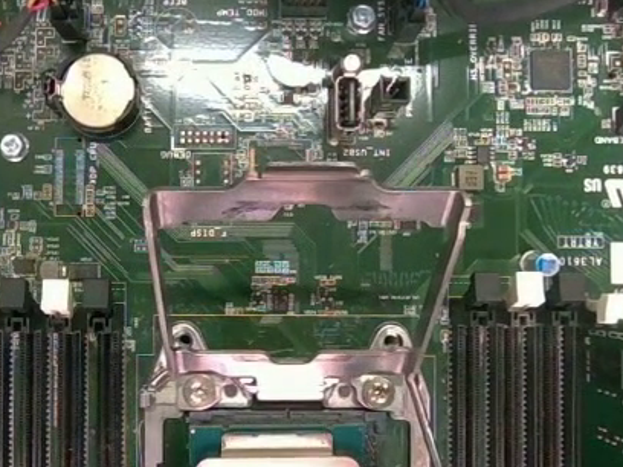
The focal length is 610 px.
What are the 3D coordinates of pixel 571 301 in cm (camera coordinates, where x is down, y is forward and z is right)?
(1.7, 15.3, 6.3)

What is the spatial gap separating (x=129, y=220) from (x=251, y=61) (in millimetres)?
55

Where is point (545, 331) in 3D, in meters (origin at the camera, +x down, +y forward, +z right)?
(0.026, 0.165, 0.061)

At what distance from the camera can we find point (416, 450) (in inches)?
6.41

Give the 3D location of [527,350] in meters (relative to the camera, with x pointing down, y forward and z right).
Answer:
(0.031, 0.165, 0.057)

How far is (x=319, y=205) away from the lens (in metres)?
0.164

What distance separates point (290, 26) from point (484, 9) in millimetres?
50

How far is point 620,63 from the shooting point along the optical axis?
0.585 ft

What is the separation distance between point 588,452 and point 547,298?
4.2 centimetres

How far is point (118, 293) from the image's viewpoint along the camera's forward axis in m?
0.159

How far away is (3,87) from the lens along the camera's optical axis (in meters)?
0.159

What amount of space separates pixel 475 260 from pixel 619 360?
4.2 centimetres

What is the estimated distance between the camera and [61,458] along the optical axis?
152 mm

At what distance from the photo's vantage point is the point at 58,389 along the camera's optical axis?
152 mm

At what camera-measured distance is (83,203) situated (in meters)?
0.160

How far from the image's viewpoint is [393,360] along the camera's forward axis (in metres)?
0.163

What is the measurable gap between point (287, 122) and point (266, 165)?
0.044ft

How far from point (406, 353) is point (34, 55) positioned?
0.130 meters
